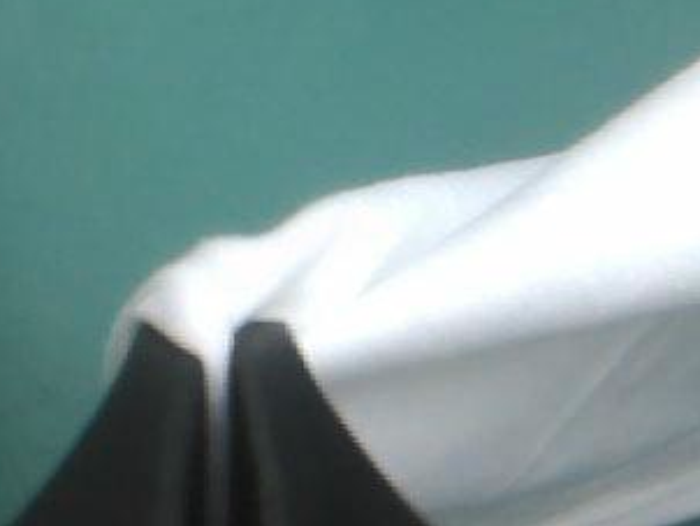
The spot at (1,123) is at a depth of 50.6 cm.
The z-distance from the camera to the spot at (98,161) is 50.7 cm.
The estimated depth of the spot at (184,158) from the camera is 51.3 cm.
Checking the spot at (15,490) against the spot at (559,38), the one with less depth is the spot at (15,490).
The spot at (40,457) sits 46.3 cm from the camera.
